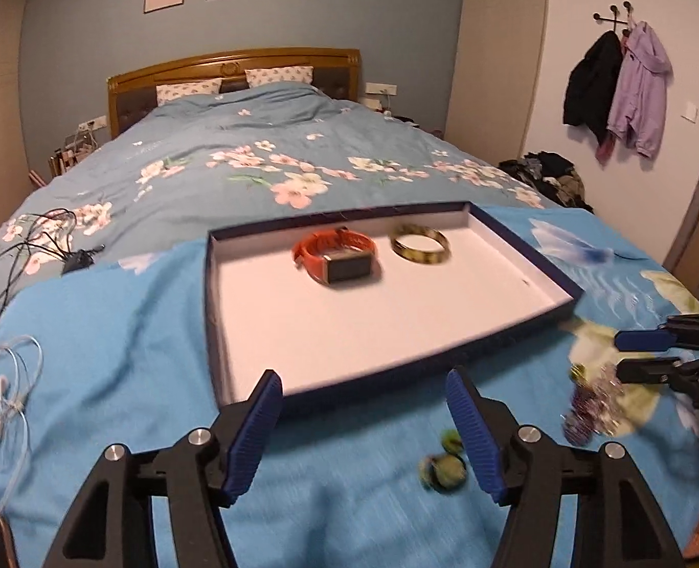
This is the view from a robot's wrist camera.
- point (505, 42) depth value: 151.3 centimetres
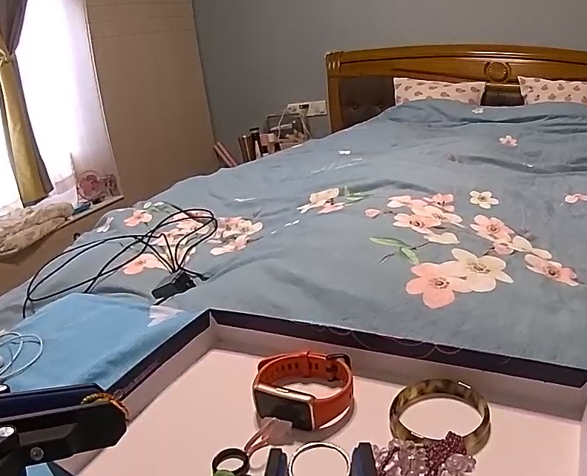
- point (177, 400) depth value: 30.7 centimetres
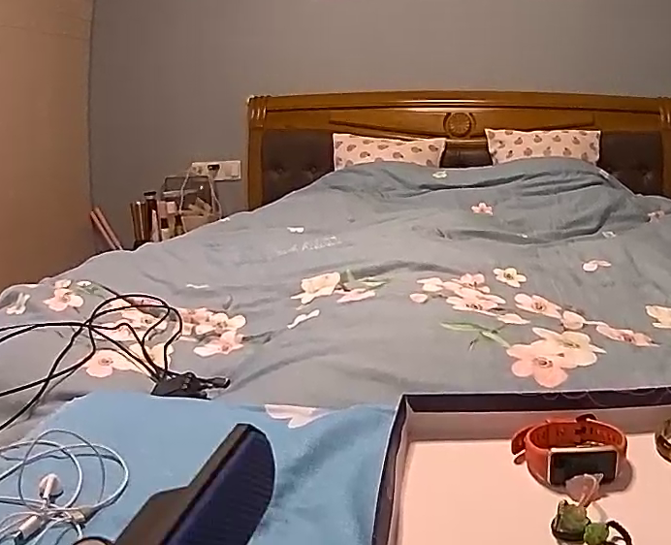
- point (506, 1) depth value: 219.7 centimetres
